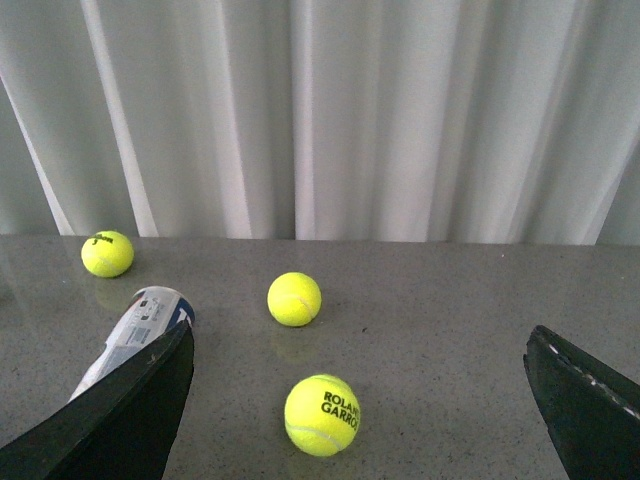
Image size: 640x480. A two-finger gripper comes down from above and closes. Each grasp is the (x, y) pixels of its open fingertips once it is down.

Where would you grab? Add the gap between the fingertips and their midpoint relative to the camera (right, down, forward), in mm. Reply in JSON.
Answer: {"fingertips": [[78, 265], [138, 246]], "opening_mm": 85, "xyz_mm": [-312, 16, 587]}

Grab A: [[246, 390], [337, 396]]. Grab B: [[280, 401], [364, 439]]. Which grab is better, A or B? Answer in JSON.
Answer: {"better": "B", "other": "finger_hits_object"}

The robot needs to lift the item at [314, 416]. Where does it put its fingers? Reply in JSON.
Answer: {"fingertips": [[274, 417], [371, 420]]}

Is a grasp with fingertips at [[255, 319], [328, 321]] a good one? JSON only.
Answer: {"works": false, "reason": "misses"}

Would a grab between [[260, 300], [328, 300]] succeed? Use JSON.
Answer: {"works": true}

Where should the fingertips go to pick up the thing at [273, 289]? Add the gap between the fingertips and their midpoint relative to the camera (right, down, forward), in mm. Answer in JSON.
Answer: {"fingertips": [[261, 296], [328, 306]], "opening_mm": 88, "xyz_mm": [-33, 71, 502]}

